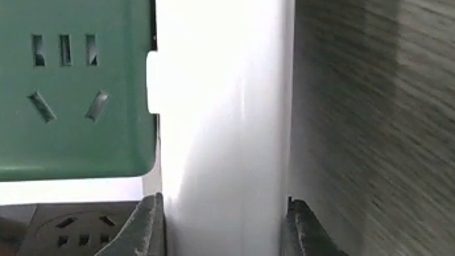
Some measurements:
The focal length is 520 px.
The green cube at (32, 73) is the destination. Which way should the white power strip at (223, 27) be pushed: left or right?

Left.

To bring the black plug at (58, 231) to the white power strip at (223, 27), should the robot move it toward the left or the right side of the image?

Right.

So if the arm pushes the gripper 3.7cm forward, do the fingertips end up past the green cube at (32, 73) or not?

Yes.

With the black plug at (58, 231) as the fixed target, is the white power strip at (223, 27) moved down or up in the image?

Down.

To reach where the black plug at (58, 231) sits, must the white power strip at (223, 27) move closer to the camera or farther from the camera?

Farther.

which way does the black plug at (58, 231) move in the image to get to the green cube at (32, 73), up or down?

Up.

